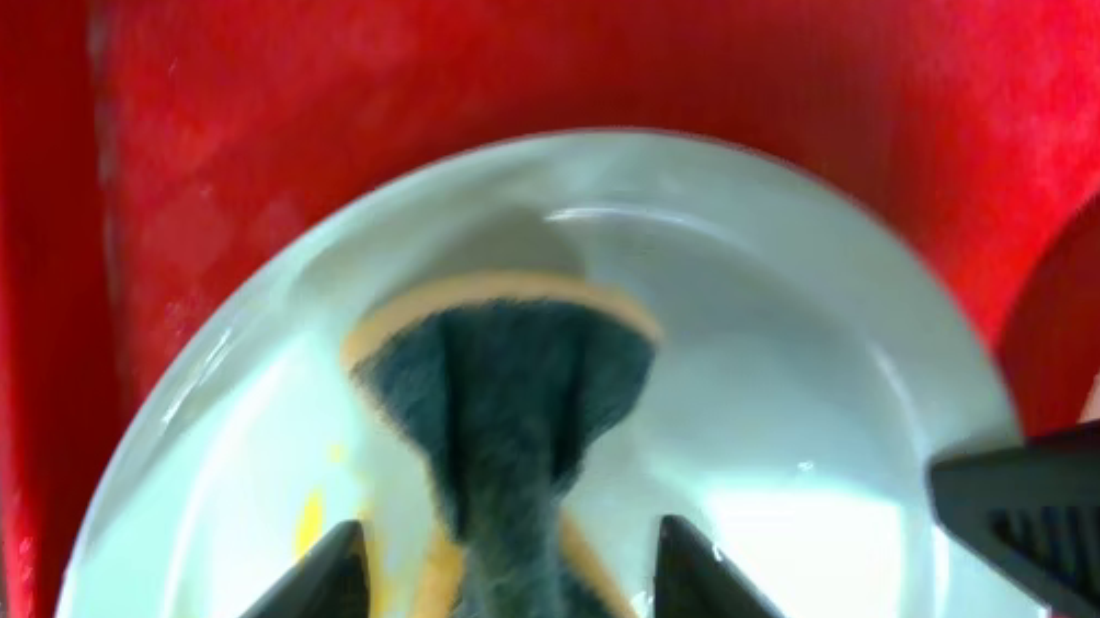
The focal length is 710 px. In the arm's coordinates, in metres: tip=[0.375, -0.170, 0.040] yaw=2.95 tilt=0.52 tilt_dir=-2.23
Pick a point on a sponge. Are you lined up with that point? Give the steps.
Sponge: pixel (505, 404)
Going straight down, the gripper lands at: (475, 512)
Error right in the picture ≈ 0.006 m
Error up in the picture ≈ 0.017 m
Picture right, in the arm's axes = (cos(yaw), sin(yaw)) = (cos(2.95), sin(2.95)) = (-0.982, 0.190)
Picture up, in the arm's axes = (-sin(yaw), cos(yaw)) = (-0.190, -0.982)
Move = error right · picture right + error up · picture up = 0.006 · (-0.982, 0.190) + 0.017 · (-0.190, -0.982) = (-0.009, -0.016) m
Goal = tip + move = (0.375, -0.170) + (-0.009, -0.016) = (0.366, -0.186) m
Length of the move = √((-0.009)² + (-0.016)²) = 0.018 m
Lined up (within 0.02 m)? 0.018 < 0.02, so yes
